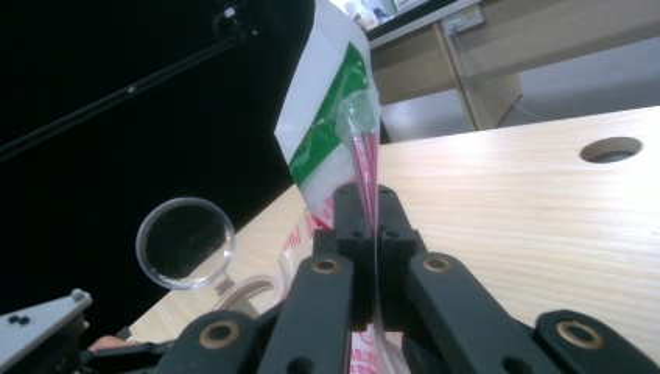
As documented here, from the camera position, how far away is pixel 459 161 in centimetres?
47.3

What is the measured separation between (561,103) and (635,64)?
1.207 feet

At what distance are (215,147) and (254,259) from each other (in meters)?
0.895

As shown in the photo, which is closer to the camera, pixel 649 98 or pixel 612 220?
pixel 612 220

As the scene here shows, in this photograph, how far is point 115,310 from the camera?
1.164 m

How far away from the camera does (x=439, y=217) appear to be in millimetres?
390

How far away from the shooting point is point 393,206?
97 mm

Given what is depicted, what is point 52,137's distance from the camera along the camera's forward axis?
1.050 m

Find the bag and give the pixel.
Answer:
[335,133]

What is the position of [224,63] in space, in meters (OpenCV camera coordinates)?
(-0.413, -0.488, 1.335)

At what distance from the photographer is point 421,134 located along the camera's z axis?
2.132 metres

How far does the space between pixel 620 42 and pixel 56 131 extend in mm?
1926

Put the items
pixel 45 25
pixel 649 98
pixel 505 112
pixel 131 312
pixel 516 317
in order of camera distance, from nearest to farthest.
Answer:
1. pixel 516 317
2. pixel 45 25
3. pixel 131 312
4. pixel 649 98
5. pixel 505 112

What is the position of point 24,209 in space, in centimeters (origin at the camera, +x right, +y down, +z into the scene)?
(-92.2, 6.9, 101.5)

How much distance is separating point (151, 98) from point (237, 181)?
427 mm

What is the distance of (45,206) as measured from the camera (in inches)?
41.02

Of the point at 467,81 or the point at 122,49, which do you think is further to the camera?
the point at 467,81

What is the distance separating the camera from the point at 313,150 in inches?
5.53
